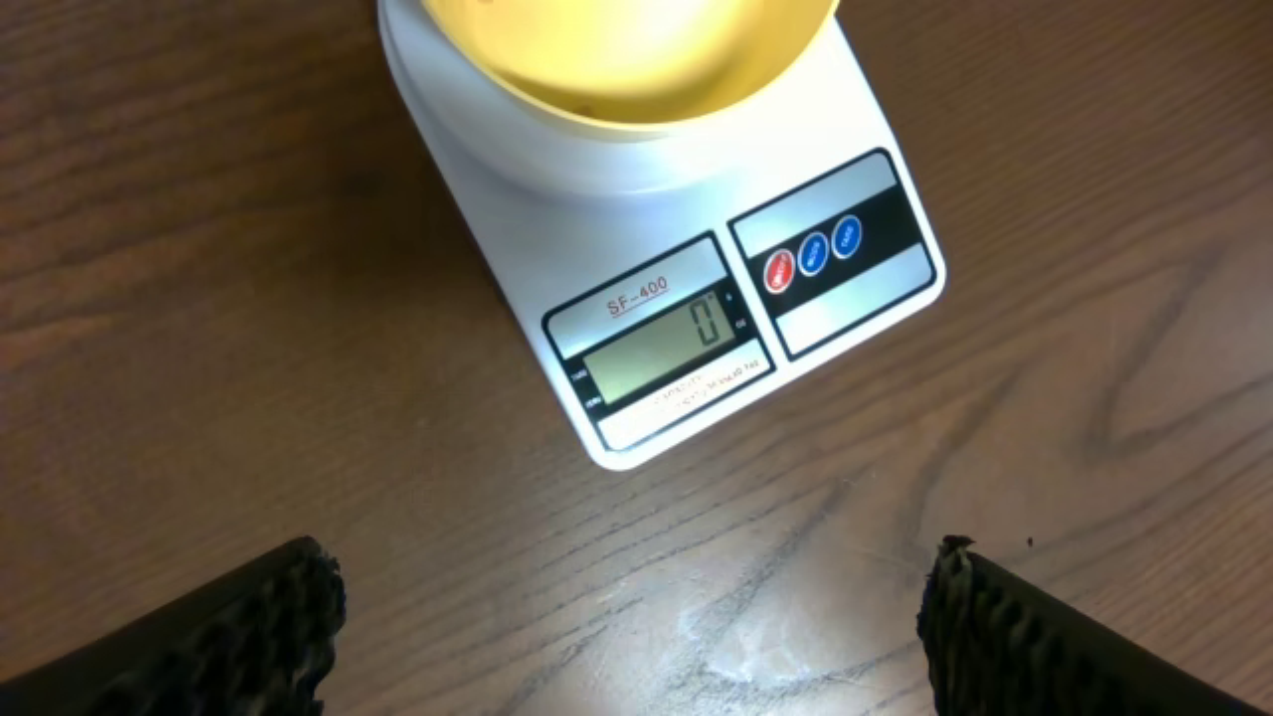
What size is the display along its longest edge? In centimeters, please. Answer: Probably 5 centimeters.
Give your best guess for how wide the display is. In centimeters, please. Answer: 2 centimeters wide.
